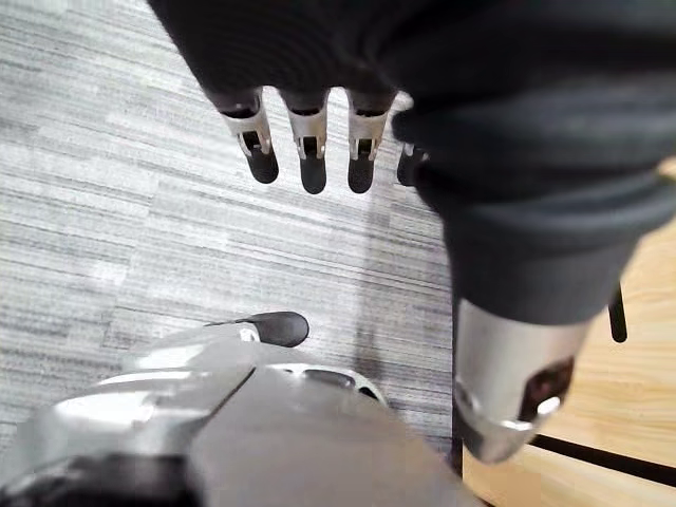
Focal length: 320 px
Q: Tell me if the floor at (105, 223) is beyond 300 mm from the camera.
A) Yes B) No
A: A
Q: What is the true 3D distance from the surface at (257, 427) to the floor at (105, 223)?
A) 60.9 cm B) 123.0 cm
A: A
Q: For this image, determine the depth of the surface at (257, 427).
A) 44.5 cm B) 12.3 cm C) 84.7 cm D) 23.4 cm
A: B
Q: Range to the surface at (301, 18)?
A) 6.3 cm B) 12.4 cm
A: A
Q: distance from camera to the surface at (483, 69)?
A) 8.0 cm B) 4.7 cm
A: B
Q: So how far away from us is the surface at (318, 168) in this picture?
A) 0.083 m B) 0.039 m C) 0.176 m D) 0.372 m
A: C
